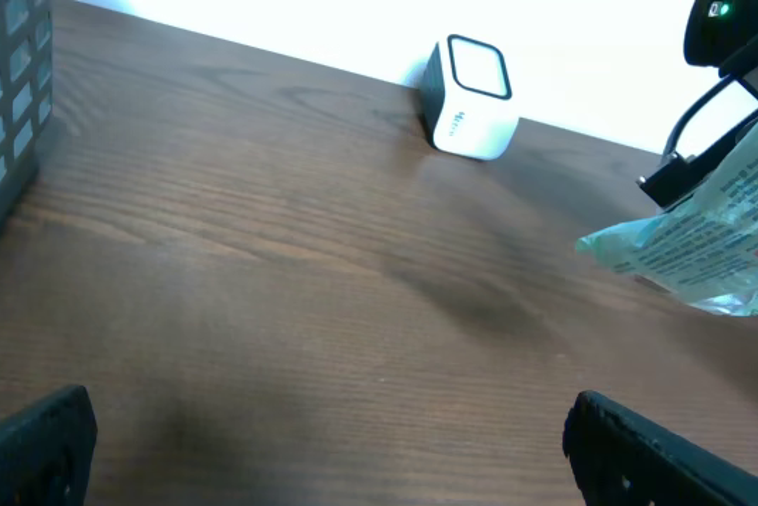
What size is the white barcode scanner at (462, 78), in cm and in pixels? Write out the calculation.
Real size ~ 13.7 cm
Edges: (454, 34), (479, 158)
Apparent size = sqrt((479 - 454)**2 + (158 - 34)**2) = 126 px
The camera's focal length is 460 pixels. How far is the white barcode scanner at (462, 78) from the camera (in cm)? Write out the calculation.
Distance = focal length * real size / apparent size = 460 * 13.7 / 126 = 50.0 cm
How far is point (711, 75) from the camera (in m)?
0.62
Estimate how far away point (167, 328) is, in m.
0.25
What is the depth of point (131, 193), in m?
0.31
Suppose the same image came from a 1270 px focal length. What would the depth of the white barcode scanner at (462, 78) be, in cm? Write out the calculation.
Distance = focal length * real size / apparent size = 1270 * 13.7 / 126 = 138.1 cm
